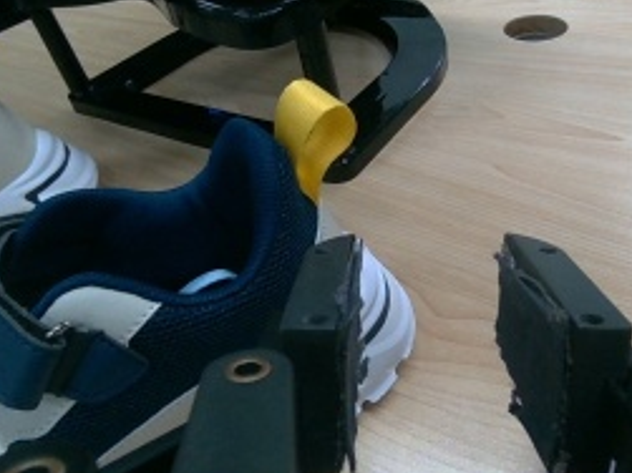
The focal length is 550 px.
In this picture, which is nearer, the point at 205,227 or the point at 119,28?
the point at 205,227

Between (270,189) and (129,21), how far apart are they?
51.2cm

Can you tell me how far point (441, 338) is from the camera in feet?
0.745

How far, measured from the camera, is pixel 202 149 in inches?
14.95

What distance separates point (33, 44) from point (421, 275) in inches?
20.58

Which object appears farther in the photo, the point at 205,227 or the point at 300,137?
the point at 205,227

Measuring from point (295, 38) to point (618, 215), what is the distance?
7.16 inches

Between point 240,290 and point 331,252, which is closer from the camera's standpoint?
point 331,252

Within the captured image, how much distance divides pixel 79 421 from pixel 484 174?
0.754 ft

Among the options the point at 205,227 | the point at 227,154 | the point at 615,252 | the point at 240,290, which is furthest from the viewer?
the point at 615,252

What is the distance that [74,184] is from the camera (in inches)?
13.10

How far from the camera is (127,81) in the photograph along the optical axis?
45.9 centimetres

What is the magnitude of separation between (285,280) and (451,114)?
8.92 inches

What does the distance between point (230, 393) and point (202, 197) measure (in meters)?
0.144

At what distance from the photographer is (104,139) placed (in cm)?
41.7

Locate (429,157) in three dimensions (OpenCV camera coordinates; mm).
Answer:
(68, -47, 323)

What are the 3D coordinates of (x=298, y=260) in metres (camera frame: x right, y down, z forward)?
(-0.005, 0.007, 0.170)

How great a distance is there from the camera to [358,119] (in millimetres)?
347

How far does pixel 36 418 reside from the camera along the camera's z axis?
16.1cm

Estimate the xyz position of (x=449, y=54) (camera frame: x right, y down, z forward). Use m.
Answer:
(0.103, -0.140, 0.412)

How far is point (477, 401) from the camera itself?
0.203 metres

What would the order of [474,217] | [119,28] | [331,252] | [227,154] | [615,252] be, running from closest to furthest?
[331,252] < [227,154] < [615,252] < [474,217] < [119,28]

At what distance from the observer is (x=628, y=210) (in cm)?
25.8
